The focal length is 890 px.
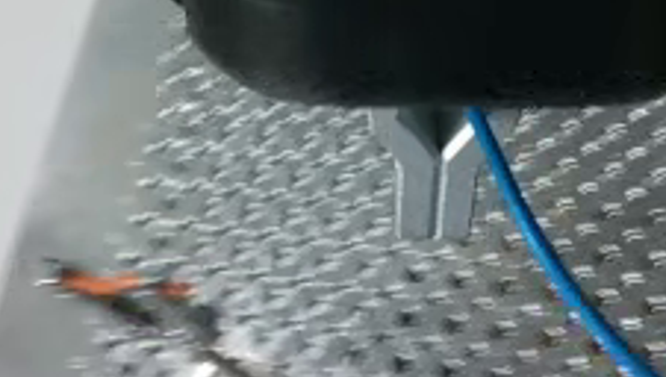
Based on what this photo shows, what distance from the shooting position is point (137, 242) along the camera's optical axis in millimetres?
424

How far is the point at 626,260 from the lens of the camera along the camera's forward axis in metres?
0.380

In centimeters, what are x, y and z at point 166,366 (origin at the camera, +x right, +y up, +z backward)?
(-7.3, -7.9, -40.0)

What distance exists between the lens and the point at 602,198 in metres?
0.393

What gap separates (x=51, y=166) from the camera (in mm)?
451

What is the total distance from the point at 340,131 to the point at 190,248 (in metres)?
0.090

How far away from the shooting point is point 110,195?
43.6 cm

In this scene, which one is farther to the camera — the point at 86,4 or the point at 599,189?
the point at 86,4

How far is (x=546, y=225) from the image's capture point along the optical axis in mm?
394

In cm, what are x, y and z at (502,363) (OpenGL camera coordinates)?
(7.1, -7.3, -37.2)

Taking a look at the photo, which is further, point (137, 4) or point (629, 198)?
point (137, 4)

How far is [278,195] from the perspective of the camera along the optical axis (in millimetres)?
421

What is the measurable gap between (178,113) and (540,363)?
0.688ft

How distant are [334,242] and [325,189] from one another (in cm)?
2.7

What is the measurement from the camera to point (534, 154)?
1.339ft

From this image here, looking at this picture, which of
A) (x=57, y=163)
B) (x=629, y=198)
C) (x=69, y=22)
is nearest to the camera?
(x=629, y=198)

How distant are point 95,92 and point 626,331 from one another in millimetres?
280

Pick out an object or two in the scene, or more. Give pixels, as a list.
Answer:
- blue cable (584,310)
